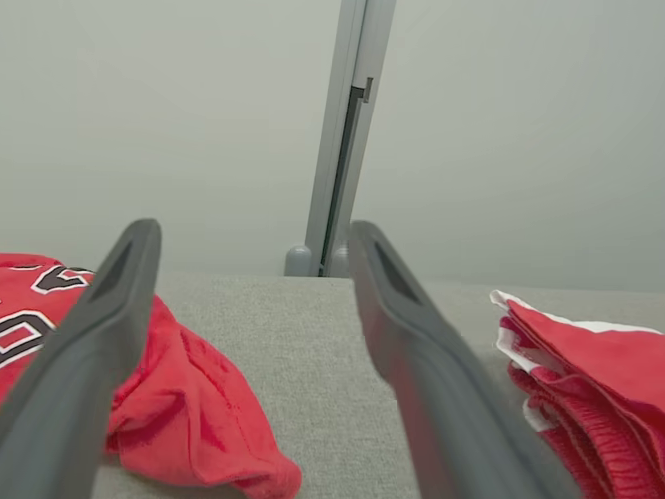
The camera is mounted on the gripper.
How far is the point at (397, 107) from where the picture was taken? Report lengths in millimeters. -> about 685mm
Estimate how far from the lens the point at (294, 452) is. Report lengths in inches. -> about 10.6in
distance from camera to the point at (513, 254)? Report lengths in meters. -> about 0.840m
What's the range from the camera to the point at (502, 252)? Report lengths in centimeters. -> about 83.4cm
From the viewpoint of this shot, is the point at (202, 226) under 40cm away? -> no
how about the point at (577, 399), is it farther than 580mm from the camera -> no
